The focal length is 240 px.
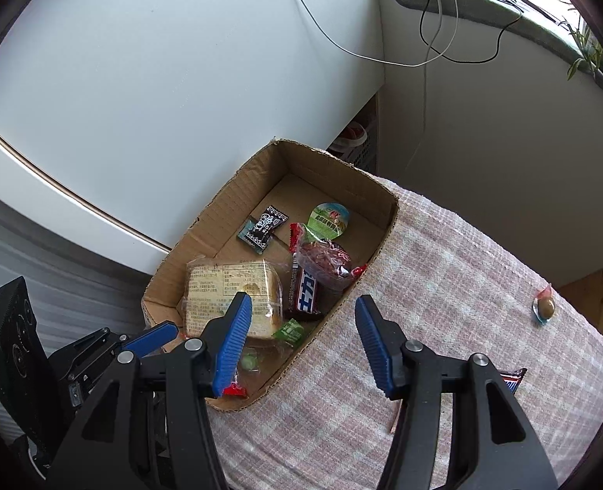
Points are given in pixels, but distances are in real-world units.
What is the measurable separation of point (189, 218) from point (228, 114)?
0.143m

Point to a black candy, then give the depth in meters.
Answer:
(266, 225), 0.274 meters

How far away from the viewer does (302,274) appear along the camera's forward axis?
0.236m

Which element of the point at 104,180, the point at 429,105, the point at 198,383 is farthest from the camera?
the point at 429,105

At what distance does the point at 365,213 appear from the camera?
10.08 inches

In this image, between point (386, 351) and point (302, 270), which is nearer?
point (386, 351)

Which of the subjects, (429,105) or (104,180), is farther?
(429,105)

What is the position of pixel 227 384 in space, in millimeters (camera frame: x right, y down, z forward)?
(-27, 51, 73)

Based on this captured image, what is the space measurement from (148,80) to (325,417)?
37.4 centimetres

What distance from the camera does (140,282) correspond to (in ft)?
1.327

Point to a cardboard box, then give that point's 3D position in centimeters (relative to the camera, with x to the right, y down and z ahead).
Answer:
(218,222), at (-9.8, -2.6, 27.0)

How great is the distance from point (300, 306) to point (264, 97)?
26.7 centimetres

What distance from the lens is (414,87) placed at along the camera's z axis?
0.446m

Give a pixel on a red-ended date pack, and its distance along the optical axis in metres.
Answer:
(324, 258), 0.206 metres

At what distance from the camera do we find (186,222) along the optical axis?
290 mm

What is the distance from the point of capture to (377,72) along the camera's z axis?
456mm

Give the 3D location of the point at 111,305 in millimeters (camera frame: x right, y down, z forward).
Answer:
(-387, 126, 365)

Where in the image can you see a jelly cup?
(544, 306)

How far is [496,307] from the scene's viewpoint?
192 mm

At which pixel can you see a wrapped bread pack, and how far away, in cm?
[226,284], 22.5 cm

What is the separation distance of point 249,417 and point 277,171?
0.301 meters

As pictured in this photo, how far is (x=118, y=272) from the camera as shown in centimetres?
35.0
